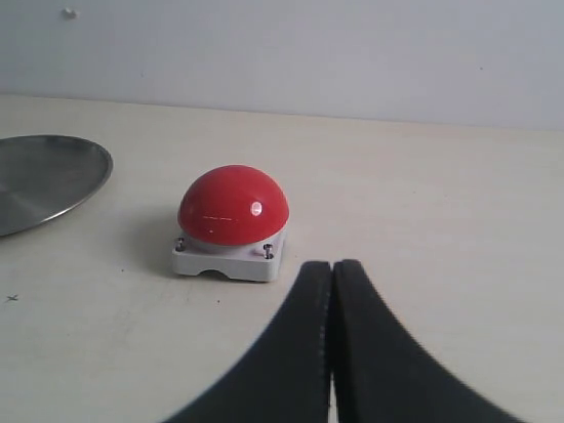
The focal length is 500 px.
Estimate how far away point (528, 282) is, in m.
0.42
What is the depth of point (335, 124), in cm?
69.7
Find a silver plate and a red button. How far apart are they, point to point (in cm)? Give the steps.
Silver plate: at (51, 174), depth ≈ 54.4 cm
Red button: at (233, 207), depth ≈ 38.8 cm
Difference in the image plane ≈ 22.2 cm
Depth difference = 54.4 - 38.8 = 15.6 cm
Total distance = √(difference in the image plane² + depth difference²) = √(22.2² + 15.6²) = 27.1 cm
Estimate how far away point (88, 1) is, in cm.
68.5
